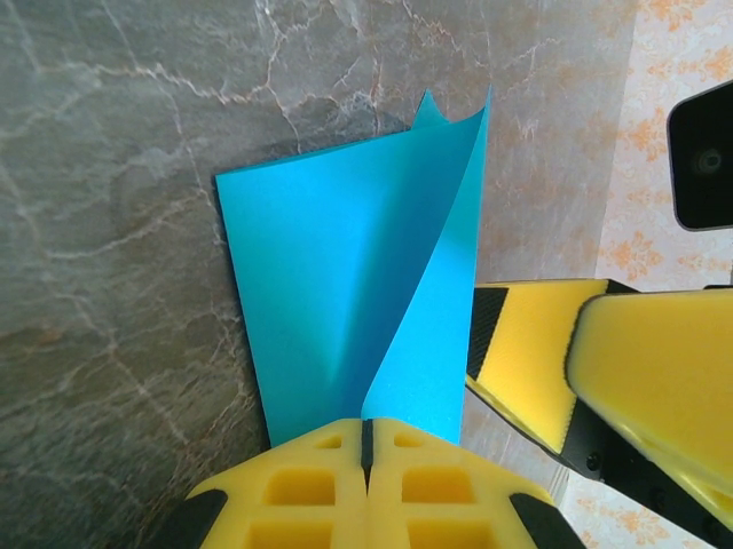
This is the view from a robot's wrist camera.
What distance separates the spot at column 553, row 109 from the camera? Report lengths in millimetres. 232 millimeters
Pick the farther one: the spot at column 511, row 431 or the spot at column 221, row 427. The spot at column 511, row 431
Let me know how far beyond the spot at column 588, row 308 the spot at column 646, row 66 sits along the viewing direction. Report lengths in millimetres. 447 millimeters
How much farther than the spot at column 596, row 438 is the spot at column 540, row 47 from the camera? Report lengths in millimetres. 53 millimeters
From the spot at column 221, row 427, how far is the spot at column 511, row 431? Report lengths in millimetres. 235 millimeters
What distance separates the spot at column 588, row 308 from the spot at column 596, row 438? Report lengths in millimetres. 95 millimeters
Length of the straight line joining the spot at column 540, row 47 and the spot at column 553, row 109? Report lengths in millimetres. 44 millimeters
